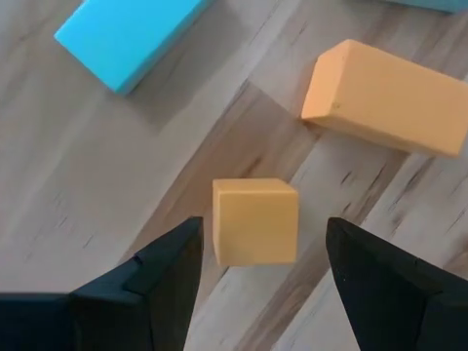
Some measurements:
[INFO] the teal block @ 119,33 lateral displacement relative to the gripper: left by 5.5 cm
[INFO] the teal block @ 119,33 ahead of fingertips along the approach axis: 2.9 cm
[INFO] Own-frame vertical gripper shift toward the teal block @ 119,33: up
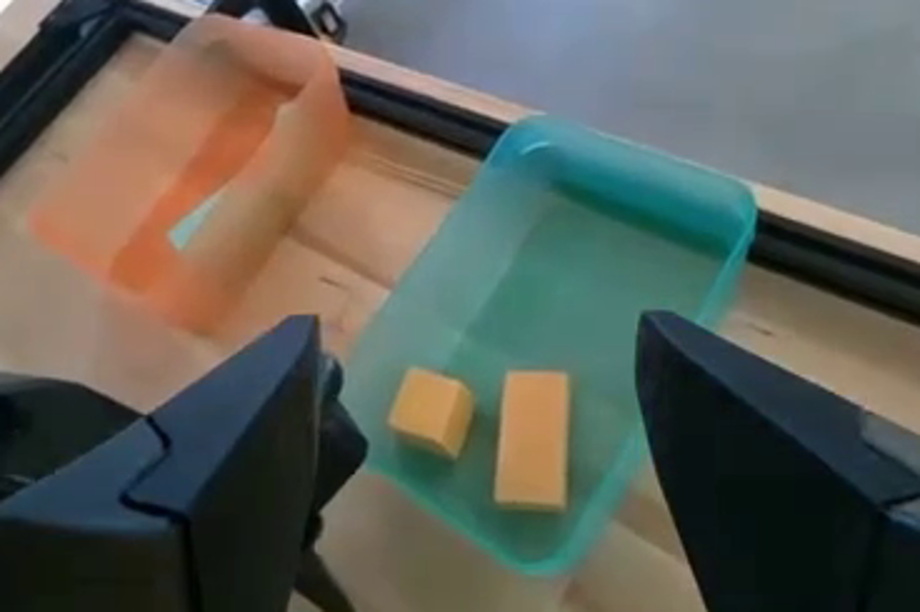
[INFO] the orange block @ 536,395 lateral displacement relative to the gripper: right by 4.8 cm
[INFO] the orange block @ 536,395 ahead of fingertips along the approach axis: 23.3 cm
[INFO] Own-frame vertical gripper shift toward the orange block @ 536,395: down
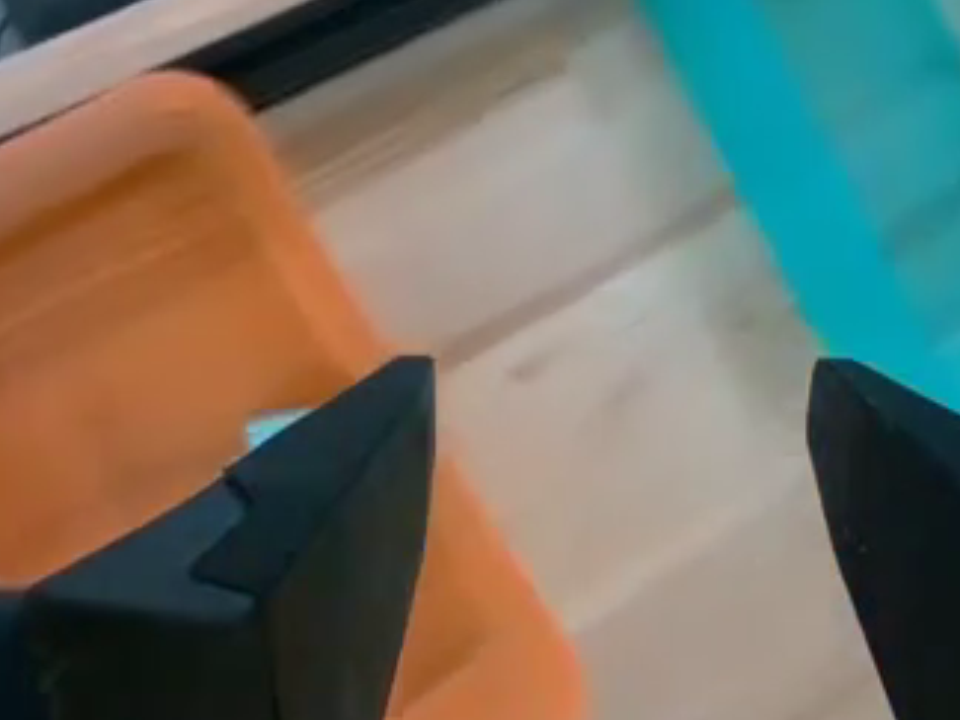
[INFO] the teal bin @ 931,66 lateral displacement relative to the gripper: right by 12.6 cm
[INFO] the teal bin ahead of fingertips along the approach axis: 25.0 cm
